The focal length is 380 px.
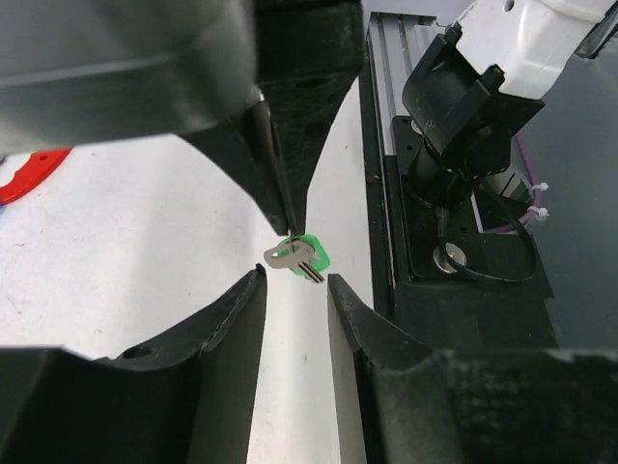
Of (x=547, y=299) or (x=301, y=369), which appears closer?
(x=301, y=369)

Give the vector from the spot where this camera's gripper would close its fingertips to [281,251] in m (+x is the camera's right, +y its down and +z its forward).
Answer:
(-0.007, -0.010, 0.036)

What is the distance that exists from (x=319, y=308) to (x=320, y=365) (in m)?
0.046

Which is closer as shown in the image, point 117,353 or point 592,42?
point 117,353

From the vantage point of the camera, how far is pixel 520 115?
260 mm

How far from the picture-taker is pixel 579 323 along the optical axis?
321 millimetres

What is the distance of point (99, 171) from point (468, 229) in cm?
36.5

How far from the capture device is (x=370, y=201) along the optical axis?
0.376 meters

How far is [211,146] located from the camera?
0.114 m

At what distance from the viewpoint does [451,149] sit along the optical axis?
0.277 metres

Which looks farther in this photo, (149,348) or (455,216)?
(455,216)

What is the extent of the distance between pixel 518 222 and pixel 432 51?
19.0 centimetres

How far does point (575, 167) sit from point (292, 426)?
396 mm

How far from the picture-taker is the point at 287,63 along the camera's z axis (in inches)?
2.95

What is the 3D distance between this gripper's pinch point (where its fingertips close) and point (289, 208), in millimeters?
29

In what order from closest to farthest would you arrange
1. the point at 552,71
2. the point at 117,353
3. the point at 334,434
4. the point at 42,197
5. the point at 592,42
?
the point at 552,71, the point at 334,434, the point at 117,353, the point at 42,197, the point at 592,42

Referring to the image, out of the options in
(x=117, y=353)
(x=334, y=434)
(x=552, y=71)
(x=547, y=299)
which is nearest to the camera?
(x=552, y=71)

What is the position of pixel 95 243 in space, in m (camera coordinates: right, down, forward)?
(-0.189, 0.006, 0.337)

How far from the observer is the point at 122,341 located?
296 millimetres

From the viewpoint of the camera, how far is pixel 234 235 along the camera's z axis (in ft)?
1.141

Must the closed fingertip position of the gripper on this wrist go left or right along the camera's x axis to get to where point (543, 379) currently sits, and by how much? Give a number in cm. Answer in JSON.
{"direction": "right", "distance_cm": 2.5}

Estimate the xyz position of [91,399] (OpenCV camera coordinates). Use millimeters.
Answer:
(-22, 17, 38)

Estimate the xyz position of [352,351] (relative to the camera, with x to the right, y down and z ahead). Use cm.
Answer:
(0.9, 2.3, 7.6)

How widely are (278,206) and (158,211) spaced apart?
0.239 m

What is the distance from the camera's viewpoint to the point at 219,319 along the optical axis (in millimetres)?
96

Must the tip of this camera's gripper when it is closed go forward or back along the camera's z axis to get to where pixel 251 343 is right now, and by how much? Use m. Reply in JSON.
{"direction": "back", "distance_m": 0.036}

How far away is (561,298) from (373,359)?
34.1cm
